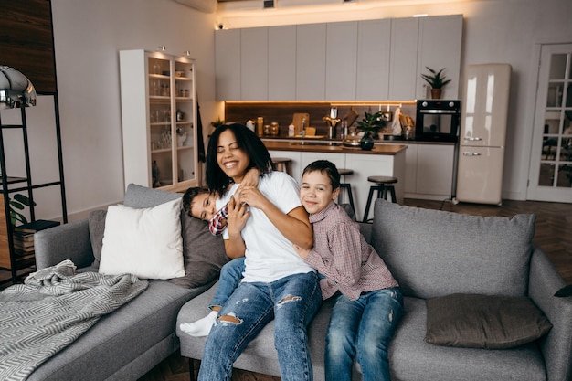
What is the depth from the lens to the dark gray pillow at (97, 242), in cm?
264.1
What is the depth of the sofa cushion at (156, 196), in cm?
274.6
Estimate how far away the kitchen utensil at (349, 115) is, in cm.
722.3
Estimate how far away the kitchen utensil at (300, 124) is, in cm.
785.2
